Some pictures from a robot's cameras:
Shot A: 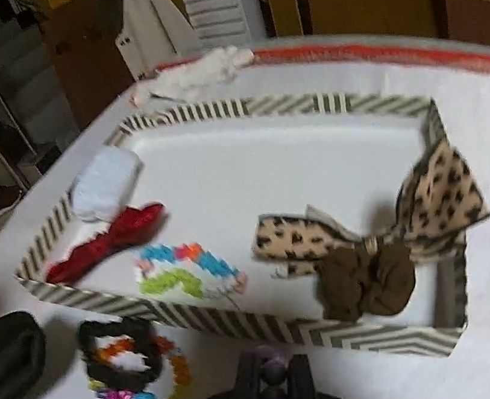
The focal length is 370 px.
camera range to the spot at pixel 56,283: 10.1 in
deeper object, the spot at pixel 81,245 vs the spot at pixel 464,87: the spot at pixel 464,87
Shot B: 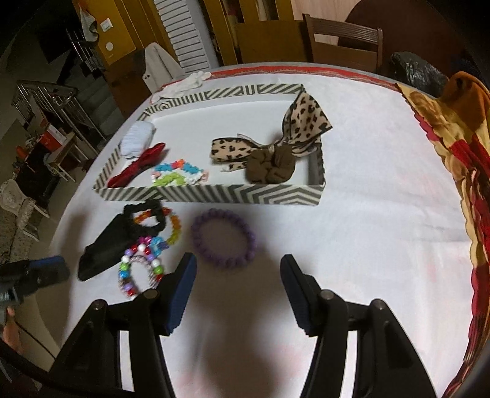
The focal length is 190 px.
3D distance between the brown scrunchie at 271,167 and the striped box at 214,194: 2.6 in
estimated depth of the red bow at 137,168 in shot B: 10.3 in
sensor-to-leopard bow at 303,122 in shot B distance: 6.8 in
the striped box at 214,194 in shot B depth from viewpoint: 7.7 in
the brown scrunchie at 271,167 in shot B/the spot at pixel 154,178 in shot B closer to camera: the brown scrunchie at 271,167 in shot B
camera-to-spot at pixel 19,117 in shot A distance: 85.0 in
